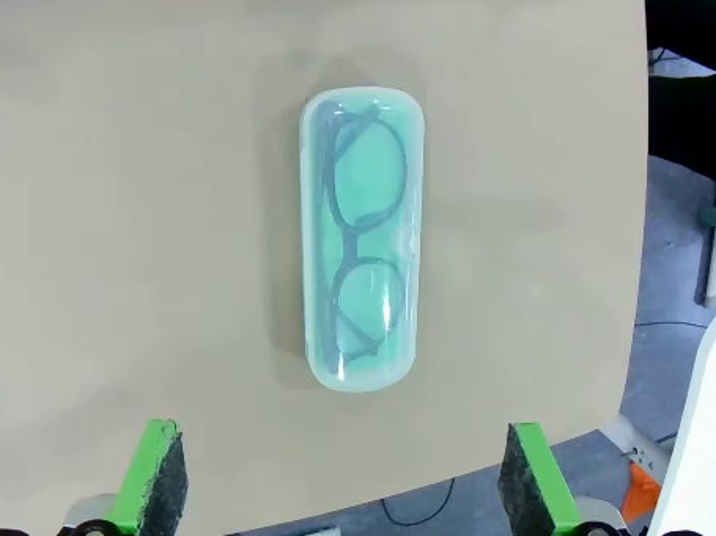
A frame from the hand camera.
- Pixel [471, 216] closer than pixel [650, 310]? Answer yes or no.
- yes
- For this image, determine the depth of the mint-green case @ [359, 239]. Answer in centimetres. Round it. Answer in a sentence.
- The mint-green case @ [359, 239] has a depth from the camera of 29 cm.
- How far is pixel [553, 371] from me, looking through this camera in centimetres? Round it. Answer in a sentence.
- In this image, the depth of pixel [553, 371] is roughly 38 cm.
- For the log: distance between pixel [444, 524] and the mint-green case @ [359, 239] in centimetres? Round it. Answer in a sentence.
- The 3D distance between pixel [444, 524] and the mint-green case @ [359, 239] comes to 138 cm.
